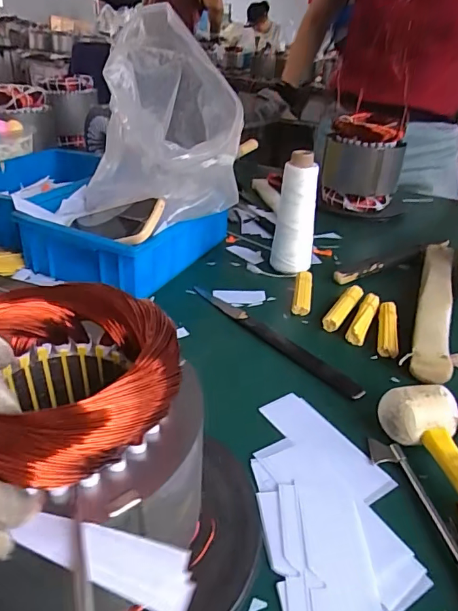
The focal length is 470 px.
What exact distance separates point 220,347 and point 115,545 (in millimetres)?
343

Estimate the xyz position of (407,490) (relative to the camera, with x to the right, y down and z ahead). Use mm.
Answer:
(146, 151, 382)

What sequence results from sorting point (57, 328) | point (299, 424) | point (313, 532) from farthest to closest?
point (299, 424) > point (313, 532) > point (57, 328)

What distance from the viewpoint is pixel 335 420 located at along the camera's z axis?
448mm

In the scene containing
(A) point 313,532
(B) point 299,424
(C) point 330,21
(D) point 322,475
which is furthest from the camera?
(C) point 330,21

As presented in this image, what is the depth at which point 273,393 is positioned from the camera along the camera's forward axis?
472 mm

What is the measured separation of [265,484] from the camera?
1.234ft

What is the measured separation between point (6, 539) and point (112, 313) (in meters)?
0.127

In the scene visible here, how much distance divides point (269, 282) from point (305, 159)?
0.576 feet

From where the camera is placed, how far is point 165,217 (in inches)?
23.38

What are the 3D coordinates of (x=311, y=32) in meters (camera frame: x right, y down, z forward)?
(0.226, -0.746, 1.283)

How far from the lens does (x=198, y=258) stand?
724mm

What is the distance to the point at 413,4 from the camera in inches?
35.61

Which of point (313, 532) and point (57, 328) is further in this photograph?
point (313, 532)

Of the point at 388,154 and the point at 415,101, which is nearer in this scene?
the point at 388,154

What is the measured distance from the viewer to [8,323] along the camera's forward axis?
0.886 ft

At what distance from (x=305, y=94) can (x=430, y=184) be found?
416 millimetres

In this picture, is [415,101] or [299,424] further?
[415,101]

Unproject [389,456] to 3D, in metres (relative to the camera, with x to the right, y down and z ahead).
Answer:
(0.139, 0.131, 0.406)

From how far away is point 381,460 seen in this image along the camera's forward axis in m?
0.404

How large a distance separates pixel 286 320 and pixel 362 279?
0.164 m

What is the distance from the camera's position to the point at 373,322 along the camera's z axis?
576 mm

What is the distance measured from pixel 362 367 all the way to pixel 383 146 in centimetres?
53.0
